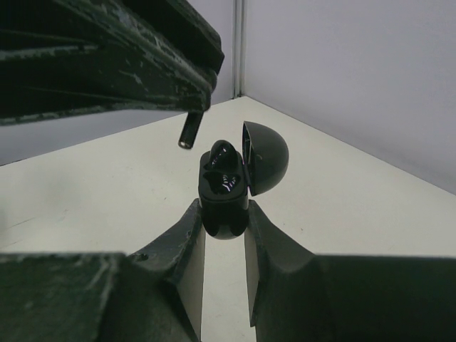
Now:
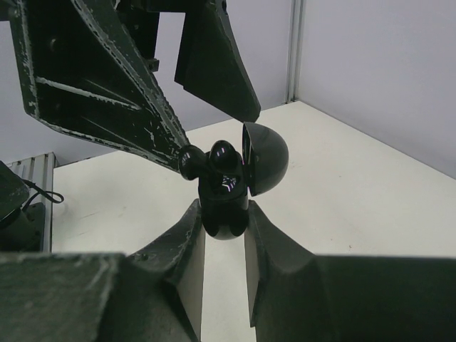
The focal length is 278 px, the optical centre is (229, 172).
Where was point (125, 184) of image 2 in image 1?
[66, 186]
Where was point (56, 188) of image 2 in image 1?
out of view
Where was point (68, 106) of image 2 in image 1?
moved
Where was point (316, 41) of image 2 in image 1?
[259, 38]
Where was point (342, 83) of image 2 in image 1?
[285, 78]
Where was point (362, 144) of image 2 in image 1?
[306, 135]
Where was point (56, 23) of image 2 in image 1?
moved
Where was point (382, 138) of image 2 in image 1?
[324, 129]
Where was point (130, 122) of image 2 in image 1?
moved
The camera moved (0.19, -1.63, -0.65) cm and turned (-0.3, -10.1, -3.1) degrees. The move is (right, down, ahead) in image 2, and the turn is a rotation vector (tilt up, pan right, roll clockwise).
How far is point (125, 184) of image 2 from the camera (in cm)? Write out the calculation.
Match in image 1: (66, 186)
Lens distortion: small
Without the rotation = (66, 186) rotated by (0.3, 10.1, 3.1) degrees = (126, 177)
Parallax in y = 177 - 184 = -7 px, too small to triangulate
Depth by eye ~ 56.5 cm
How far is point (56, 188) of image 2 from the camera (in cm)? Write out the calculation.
Match in image 1: out of view, so can't triangulate
Depth by eye ~ 56.9 cm
